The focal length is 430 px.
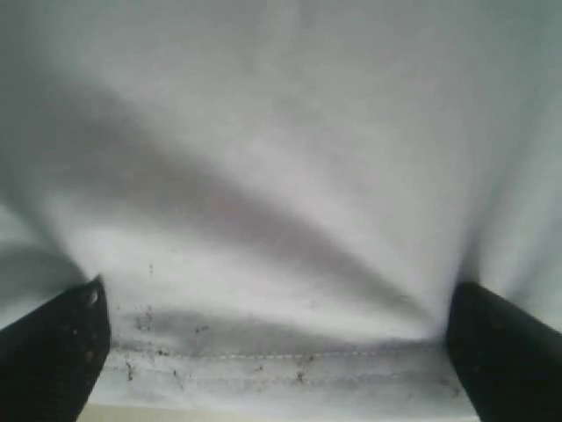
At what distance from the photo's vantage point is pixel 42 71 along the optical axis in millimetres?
96

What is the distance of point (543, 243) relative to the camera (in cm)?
11.0

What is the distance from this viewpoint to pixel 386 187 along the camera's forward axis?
0.11 metres

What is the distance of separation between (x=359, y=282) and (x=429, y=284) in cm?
1.9

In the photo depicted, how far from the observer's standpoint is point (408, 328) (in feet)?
0.40

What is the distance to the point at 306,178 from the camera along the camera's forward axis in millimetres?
106

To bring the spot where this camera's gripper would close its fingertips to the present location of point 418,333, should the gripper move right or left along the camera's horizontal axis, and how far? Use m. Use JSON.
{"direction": "right", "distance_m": 0.039}

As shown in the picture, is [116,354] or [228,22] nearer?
[228,22]

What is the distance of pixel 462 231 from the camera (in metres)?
0.11

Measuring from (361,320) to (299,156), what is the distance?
1.95 inches

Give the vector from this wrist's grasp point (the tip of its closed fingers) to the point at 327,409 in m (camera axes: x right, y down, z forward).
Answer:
(0.014, 0.028, 0.001)

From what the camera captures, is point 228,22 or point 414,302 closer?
point 228,22

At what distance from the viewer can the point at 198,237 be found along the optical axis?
0.366ft

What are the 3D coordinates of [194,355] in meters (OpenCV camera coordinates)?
(-0.025, 0.047, 0.125)

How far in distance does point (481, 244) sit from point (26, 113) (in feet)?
0.37

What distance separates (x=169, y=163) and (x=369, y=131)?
4.9cm

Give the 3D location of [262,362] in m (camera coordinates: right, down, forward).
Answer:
(-0.005, 0.048, 0.125)

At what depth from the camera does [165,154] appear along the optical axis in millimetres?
104

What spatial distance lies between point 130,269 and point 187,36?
0.06 metres

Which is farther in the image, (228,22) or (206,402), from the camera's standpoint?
(206,402)

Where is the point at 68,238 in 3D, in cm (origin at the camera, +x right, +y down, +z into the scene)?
(-5.3, 1.1, 10.9)

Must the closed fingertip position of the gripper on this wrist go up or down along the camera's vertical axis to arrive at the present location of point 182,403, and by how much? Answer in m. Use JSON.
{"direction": "down", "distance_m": 0.027}

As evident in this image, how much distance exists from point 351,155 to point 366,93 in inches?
0.58

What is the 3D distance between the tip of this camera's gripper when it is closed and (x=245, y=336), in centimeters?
1.3

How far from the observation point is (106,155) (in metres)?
0.10
